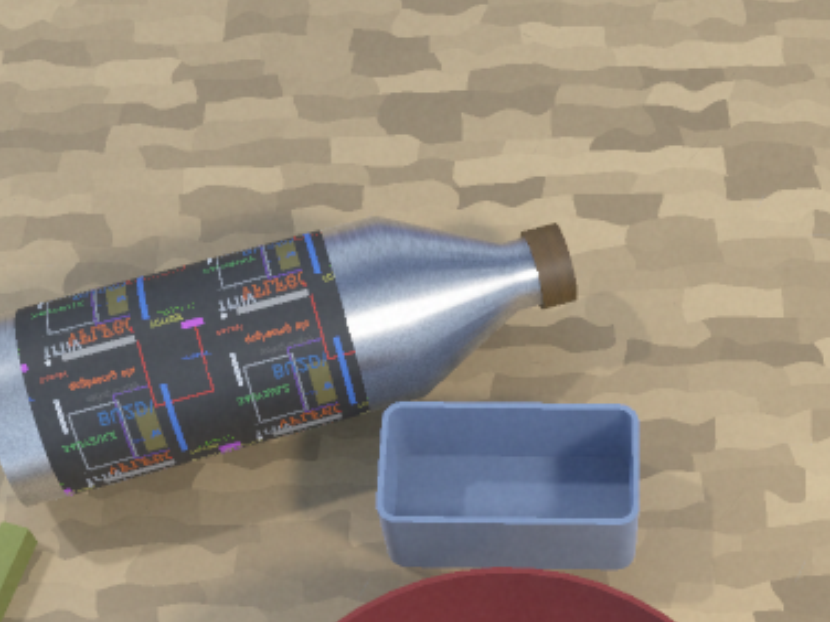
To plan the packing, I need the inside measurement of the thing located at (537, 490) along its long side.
9 centimeters

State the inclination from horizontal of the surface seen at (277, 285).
3 deg

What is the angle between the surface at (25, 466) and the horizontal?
64 deg

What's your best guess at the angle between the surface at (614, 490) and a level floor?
0 deg

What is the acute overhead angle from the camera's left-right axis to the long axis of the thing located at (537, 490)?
3 deg

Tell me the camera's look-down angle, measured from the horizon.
61 deg

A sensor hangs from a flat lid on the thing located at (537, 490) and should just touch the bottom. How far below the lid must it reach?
4 centimeters

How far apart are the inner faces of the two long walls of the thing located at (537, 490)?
4 centimeters

